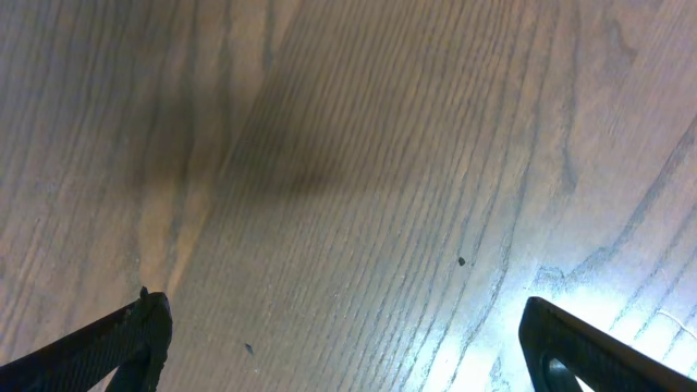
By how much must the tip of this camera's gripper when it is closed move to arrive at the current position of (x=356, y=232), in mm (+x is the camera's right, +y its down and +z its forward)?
(7, -14, 101)

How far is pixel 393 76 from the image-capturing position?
193mm

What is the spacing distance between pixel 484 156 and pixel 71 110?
0.237 metres

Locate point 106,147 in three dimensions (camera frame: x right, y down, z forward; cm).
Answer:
(-13.8, -2.7, 20.3)

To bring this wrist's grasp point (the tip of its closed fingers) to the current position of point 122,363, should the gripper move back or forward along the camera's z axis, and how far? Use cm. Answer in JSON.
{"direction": "back", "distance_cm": 1.8}

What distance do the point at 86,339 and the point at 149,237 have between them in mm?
149

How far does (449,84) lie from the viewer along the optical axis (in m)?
0.192

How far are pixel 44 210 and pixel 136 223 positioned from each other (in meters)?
0.057

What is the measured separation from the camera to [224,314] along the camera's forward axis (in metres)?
0.201

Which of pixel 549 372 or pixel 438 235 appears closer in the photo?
pixel 549 372

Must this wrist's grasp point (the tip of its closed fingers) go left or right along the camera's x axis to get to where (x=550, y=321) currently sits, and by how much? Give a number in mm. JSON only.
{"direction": "right", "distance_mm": 49}

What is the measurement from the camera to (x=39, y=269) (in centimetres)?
20.6

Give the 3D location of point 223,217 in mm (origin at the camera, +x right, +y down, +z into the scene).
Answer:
(-69, 13, 200)

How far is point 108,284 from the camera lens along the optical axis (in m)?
0.204

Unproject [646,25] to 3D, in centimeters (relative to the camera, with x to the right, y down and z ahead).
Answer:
(16.0, -8.9, 18.6)

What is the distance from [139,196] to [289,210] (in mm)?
87

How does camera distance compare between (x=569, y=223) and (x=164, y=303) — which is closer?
(x=164, y=303)

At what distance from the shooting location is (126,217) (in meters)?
0.203

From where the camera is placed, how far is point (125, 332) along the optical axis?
3.02 inches

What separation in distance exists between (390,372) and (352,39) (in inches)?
7.33

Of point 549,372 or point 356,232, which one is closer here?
point 549,372

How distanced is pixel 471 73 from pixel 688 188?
13.0 cm

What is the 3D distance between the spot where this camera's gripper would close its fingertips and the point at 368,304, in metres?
0.106

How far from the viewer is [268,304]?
7.84 inches

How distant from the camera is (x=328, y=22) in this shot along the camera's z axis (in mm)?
195
